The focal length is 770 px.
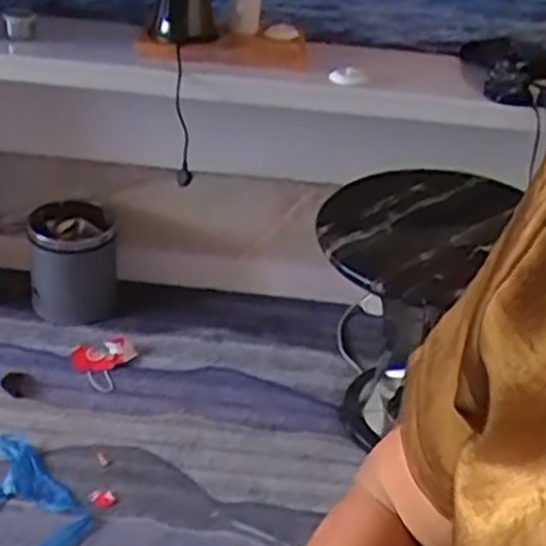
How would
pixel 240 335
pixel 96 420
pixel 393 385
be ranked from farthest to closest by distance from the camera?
pixel 240 335
pixel 393 385
pixel 96 420

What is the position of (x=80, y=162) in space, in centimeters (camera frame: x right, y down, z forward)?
(-52.9, -30.2, 210.8)

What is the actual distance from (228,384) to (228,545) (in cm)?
50.9

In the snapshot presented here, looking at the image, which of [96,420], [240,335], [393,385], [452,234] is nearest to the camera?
[452,234]

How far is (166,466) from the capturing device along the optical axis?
1670mm

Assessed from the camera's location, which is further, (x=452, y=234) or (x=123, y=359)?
(x=123, y=359)

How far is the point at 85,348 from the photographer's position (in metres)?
1.995

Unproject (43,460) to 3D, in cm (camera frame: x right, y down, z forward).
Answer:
(-49.4, 40.4, 163.7)

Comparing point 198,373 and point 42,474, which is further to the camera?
point 198,373

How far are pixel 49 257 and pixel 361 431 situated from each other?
880 mm

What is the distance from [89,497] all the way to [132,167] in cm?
89.7

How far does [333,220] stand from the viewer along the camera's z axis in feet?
5.204

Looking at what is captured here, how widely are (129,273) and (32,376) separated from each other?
419 mm

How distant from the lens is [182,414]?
5.973 ft

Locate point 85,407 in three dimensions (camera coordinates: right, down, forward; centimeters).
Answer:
(-43.7, 31.5, 178.2)

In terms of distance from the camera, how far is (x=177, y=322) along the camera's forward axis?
213.8 centimetres

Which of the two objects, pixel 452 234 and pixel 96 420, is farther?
pixel 96 420

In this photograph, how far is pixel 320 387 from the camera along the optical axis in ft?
6.563

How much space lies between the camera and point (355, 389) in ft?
6.339

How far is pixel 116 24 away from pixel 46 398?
873 mm

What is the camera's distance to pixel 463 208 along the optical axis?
1.628 meters

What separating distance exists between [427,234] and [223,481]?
2.214 feet

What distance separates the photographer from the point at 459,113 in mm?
1977
